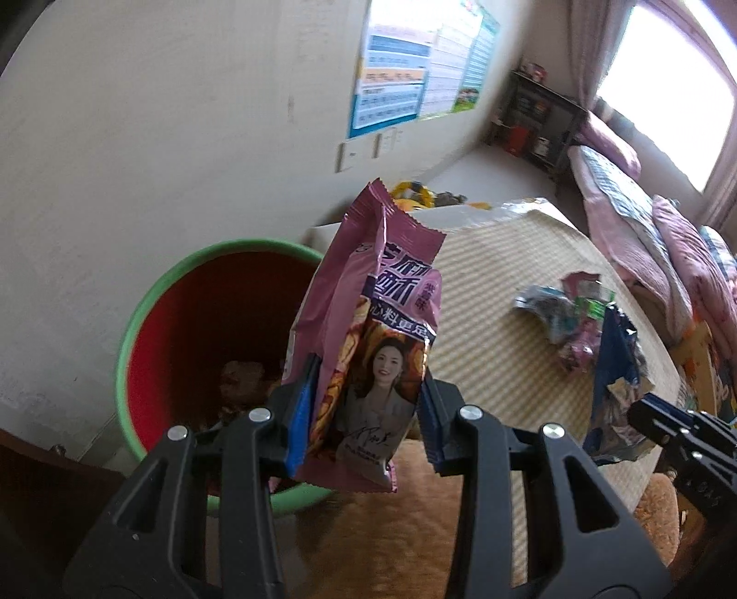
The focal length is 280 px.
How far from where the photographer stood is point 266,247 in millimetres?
266

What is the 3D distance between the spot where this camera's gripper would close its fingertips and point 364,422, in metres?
0.04

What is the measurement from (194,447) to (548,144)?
2.71 metres

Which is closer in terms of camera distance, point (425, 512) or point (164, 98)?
point (425, 512)

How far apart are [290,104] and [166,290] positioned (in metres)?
0.41

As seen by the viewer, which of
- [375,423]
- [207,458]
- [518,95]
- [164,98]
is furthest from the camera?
[518,95]

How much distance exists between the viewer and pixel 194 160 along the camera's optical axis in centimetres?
34.9

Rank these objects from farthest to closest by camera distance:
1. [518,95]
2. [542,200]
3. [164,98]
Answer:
[518,95] → [542,200] → [164,98]

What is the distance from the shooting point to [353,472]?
98mm

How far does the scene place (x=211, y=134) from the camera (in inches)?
13.63

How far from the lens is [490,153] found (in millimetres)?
1891

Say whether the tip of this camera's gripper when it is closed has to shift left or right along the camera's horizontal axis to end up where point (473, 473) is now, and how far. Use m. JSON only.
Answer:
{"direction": "right", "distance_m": 0.025}

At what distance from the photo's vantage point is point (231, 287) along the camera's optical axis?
286 mm

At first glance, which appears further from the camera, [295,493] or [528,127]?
[528,127]

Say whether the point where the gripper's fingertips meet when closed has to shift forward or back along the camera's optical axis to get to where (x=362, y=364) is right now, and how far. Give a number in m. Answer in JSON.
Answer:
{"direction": "back", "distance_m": 0.023}

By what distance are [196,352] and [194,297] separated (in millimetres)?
77

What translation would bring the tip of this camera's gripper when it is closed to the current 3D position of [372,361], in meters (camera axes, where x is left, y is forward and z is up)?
(-0.003, -0.024, 0.007)

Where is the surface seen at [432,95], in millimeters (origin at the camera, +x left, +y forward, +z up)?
(-242, 852, 715)

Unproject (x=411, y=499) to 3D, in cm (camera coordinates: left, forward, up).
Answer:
(-2.3, 11.9, -11.1)

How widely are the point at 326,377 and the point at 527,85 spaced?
271.8cm

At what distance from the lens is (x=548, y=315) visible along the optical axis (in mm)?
280

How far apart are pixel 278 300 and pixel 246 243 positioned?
2.94 inches

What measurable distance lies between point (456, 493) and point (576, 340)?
8.86 inches

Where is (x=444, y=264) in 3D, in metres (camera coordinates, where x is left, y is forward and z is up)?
(-0.094, 0.333, 0.030)

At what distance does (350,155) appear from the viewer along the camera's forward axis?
0.71m

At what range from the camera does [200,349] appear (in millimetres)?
297

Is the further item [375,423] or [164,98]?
[164,98]
